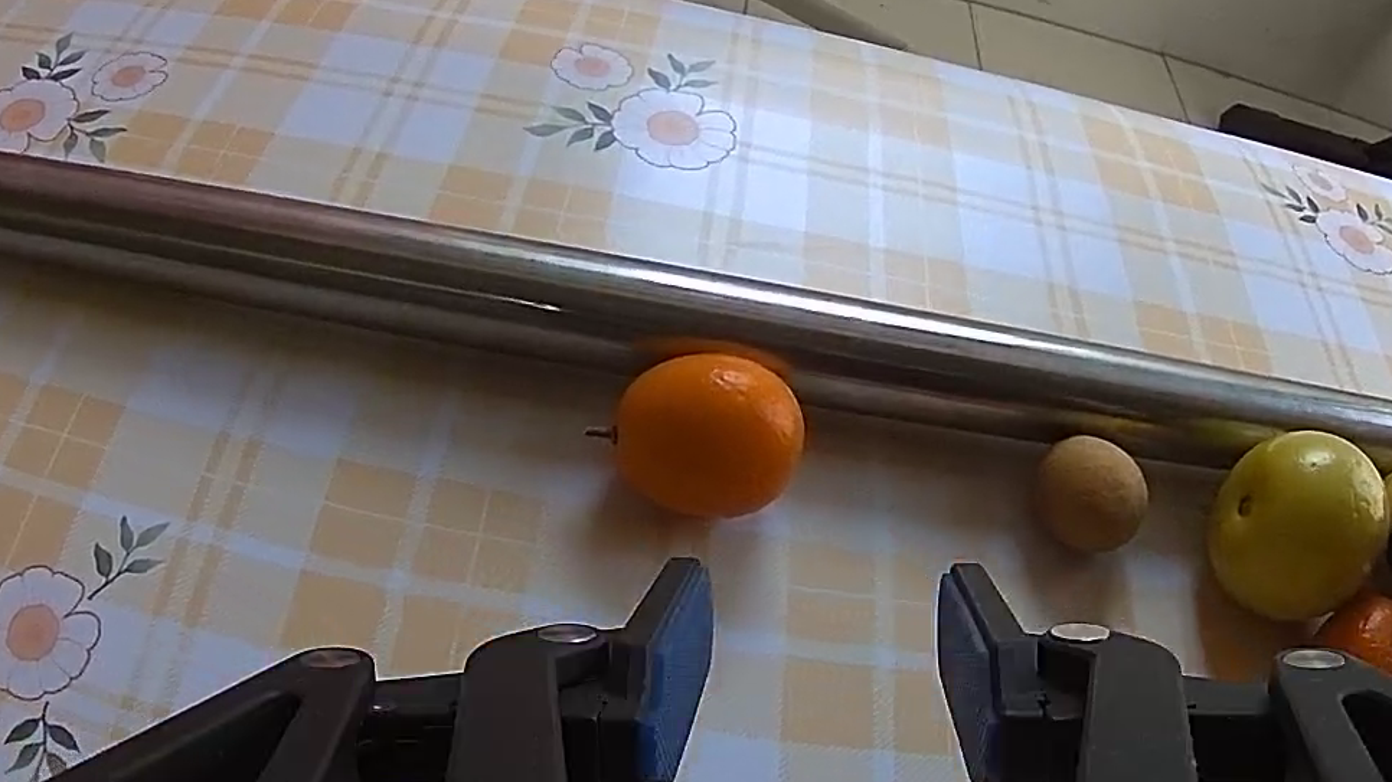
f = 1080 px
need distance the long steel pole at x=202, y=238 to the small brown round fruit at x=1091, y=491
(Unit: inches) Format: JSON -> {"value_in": 9}
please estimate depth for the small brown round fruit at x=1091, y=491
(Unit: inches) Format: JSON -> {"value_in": 10}
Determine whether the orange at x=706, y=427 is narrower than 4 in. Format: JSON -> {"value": true}
